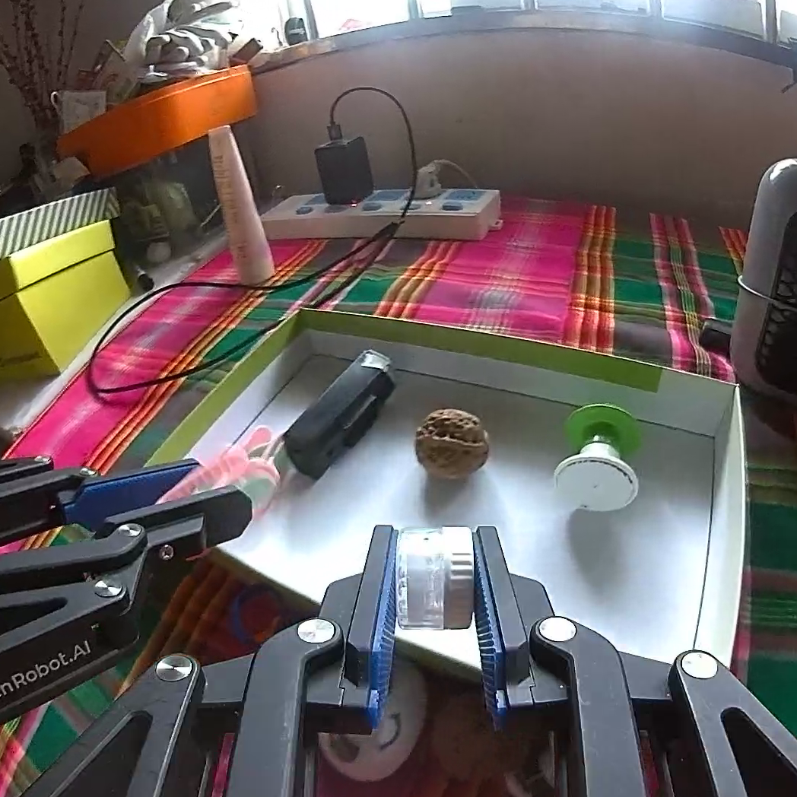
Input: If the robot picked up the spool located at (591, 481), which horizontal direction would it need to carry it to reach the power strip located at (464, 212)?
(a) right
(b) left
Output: (b)
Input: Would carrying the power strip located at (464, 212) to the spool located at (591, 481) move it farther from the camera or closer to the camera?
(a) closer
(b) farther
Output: (a)
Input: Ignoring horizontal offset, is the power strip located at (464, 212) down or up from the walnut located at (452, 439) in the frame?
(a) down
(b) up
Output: (b)
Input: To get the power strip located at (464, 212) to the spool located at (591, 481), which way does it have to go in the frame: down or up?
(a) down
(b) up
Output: (a)
